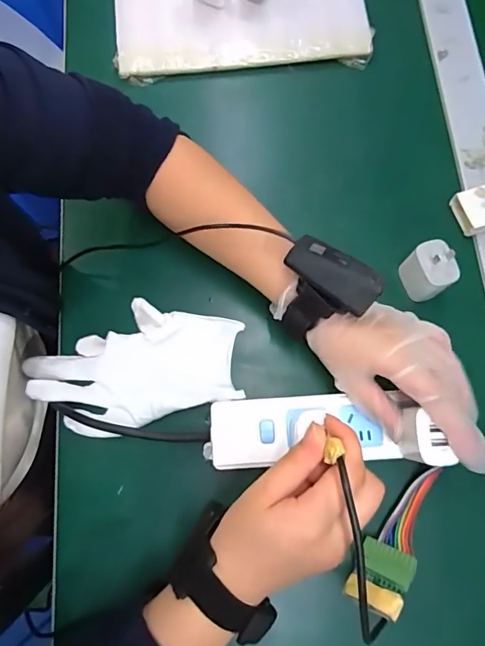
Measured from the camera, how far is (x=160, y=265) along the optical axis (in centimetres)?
42.9

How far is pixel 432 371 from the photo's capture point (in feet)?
1.01

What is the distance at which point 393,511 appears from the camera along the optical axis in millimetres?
360

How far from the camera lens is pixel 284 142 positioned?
18.60 inches

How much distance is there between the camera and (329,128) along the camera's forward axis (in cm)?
46.9

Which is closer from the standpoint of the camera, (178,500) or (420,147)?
(178,500)

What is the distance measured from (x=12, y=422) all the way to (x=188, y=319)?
178mm

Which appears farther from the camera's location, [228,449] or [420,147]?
[420,147]

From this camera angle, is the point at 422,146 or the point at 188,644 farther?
the point at 422,146

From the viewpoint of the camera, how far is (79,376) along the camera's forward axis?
1.269 ft

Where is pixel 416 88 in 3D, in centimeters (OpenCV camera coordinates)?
(18.1, -24.5, 45.7)

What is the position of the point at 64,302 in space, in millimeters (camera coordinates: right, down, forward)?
(-160, -18, 393)

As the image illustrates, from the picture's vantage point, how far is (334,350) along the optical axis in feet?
1.11

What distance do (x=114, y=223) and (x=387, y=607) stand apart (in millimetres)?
405

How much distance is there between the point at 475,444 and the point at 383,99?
1.179 feet

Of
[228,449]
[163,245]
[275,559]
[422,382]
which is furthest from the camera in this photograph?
[163,245]

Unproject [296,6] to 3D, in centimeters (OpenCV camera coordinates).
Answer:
(6.1, -35.4, 49.0)

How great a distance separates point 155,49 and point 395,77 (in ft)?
0.84

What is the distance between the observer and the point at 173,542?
0.35m

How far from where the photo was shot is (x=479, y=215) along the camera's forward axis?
412 millimetres

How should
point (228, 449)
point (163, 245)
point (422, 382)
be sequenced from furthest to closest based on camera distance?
point (163, 245) → point (228, 449) → point (422, 382)

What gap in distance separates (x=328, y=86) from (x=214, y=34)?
13.5cm

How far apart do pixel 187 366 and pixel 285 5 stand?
42.2 cm
